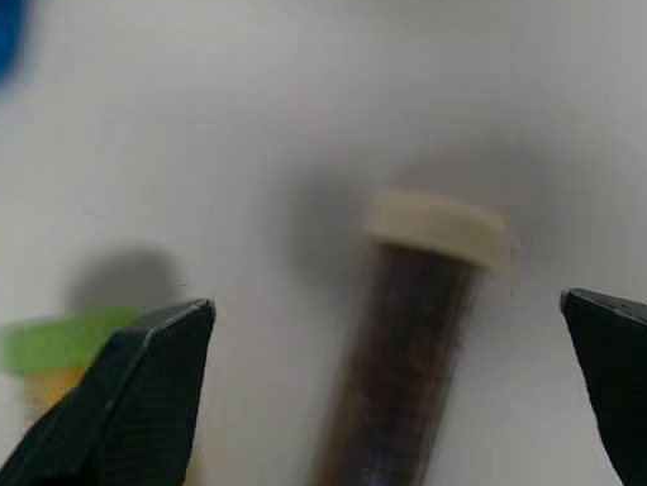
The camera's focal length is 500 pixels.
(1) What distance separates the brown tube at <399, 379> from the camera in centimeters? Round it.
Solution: 12
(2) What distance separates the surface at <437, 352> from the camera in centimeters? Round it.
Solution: 12
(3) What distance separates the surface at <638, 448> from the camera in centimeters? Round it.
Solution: 7
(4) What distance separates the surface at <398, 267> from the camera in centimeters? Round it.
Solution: 12
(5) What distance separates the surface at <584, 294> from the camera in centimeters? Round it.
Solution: 9
